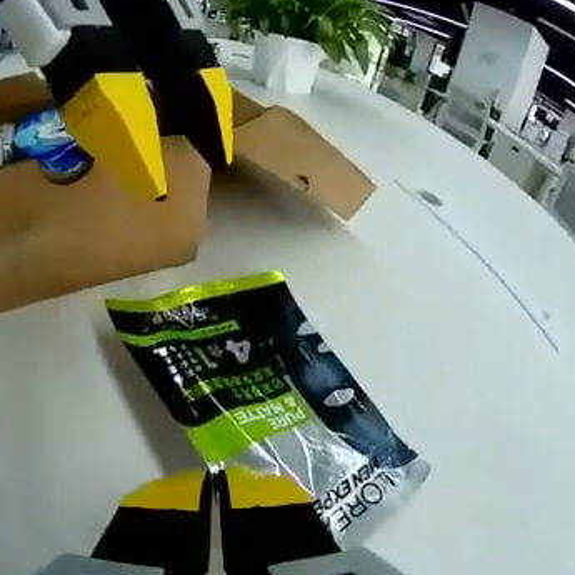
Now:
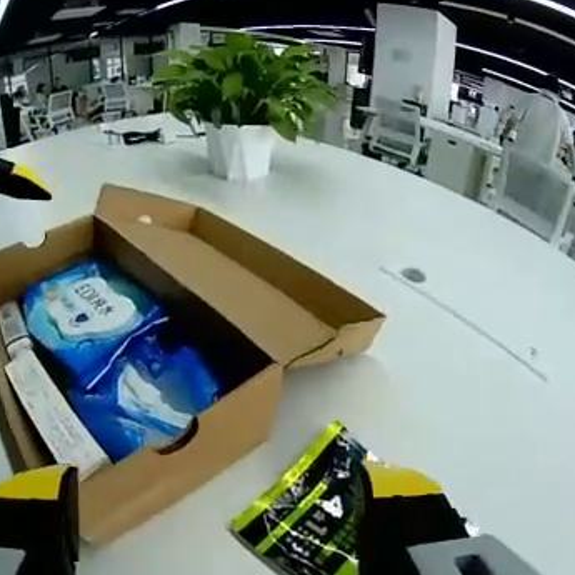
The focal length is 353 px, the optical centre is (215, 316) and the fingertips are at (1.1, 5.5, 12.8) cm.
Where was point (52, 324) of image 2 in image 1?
[35, 135]
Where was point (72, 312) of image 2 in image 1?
[55, 127]
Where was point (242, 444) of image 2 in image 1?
[154, 238]
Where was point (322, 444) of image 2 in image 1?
[251, 284]
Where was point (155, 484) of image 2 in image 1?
[35, 229]
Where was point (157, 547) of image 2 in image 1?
[24, 328]
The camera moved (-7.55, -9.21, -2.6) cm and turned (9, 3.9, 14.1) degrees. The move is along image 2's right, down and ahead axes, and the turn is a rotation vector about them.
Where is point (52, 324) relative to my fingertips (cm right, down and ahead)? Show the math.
Match in image 1: (35, 135)
Lens distortion: too large to triangulate
Depth ≈ 31.7 cm
Right of the camera ≈ -15.8 cm
Down from the camera ≈ 0.8 cm
From the fingertips = (right, down, depth) − fingertips = (-15.8, 0.8, 31.7) − (1.1, 5.5, 12.8) = (-16.9, -4.7, 18.9) cm
Between the fingers? no
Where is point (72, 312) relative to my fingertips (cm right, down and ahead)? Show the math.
Match in image 1: (55, 127)
Lens distortion: too large to triangulate
Depth ≈ 32.4 cm
Right of the camera ≈ -13.9 cm
Down from the camera ≈ -0.4 cm
From the fingertips = (right, down, depth) − fingertips = (-13.9, -0.4, 32.4) − (1.1, 5.5, 12.8) = (-15.0, -5.9, 19.6) cm
Between the fingers? no
